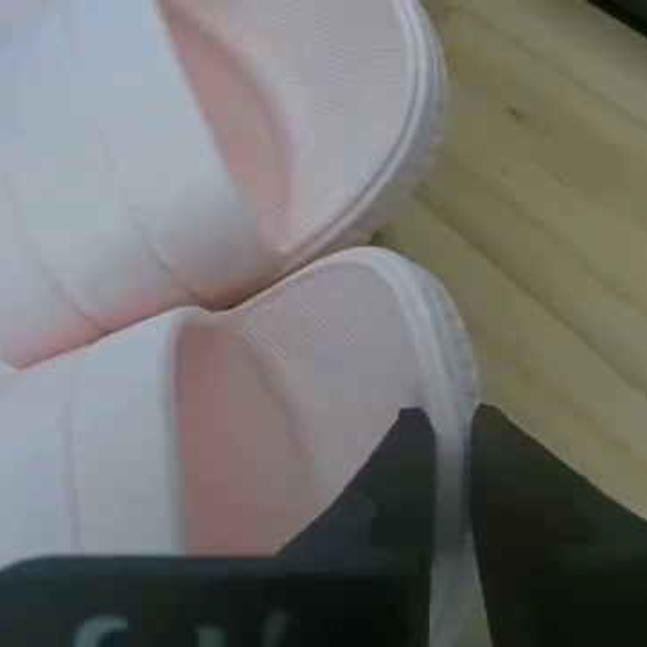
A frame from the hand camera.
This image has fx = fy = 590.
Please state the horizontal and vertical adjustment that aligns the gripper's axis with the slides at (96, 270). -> 78 mm left and 22 mm up
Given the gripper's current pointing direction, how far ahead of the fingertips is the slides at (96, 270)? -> 32 mm
